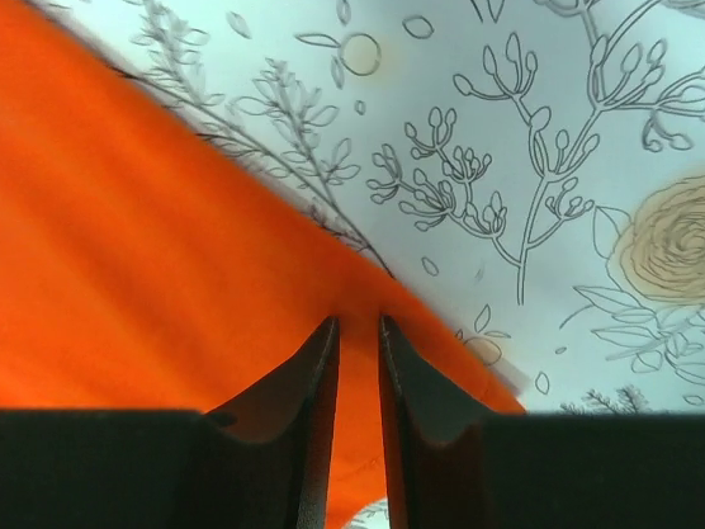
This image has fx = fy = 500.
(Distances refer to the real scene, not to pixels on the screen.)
Pixel column 237, row 142 and pixel column 542, row 161: distance? No need to be exact.
About 8 centimeters, straight-line.
How far from the camera would you say pixel column 580, row 57 is? No need to be exact.
Somewhere near 10 centimeters.
Please report the distance between the lens and pixel column 89, row 256. No need to be exact.
The camera is 15 centimeters from pixel column 89, row 256.
